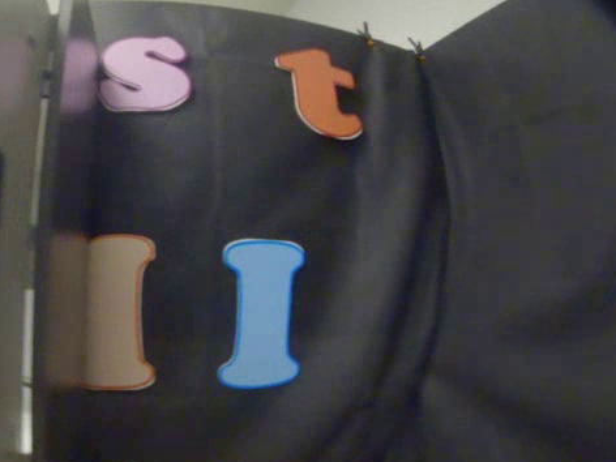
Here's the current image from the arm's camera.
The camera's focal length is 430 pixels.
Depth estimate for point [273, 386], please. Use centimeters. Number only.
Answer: 76.7
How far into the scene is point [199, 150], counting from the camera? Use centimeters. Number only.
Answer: 79.4
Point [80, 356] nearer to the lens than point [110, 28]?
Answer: Yes.
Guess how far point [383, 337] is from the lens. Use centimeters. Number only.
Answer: 86.3
